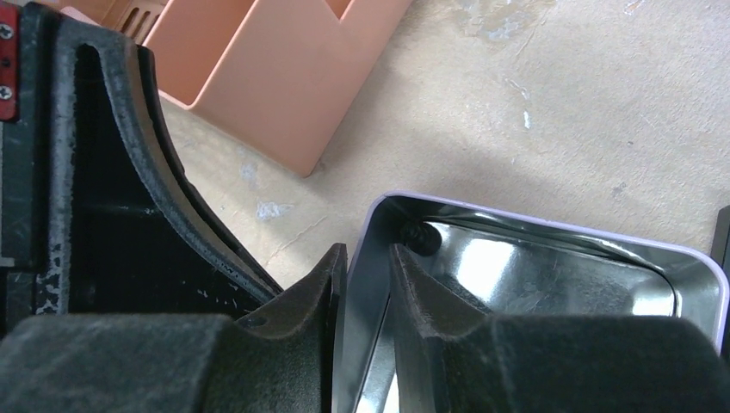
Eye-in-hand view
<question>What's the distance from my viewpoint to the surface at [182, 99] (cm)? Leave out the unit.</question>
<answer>20.7</answer>
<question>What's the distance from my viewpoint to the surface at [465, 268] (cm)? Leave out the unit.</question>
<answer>17.5</answer>
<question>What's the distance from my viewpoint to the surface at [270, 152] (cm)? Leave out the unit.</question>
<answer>20.1</answer>
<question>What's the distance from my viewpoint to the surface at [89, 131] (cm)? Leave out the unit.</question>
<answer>7.5</answer>
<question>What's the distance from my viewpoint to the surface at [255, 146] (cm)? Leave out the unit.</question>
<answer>19.1</answer>
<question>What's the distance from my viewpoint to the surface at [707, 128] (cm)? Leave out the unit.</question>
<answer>15.4</answer>
